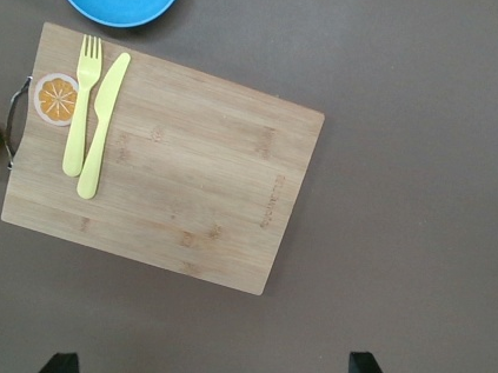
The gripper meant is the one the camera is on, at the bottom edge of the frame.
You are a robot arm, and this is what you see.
- What forward advance puts the fingertips level with the yellow knife at pixel (107, 93)?
- 0.356m
- which direction should the robot hand go, and how much, to face the yellow knife at pixel (107, 93) straight on
- 0.142m to the left and 0.139m up
- Left or right of the gripper: the orange at pixel (55, 93)?
- left
- Depth reading at the orange at pixel (55, 93)?
- 0.504m
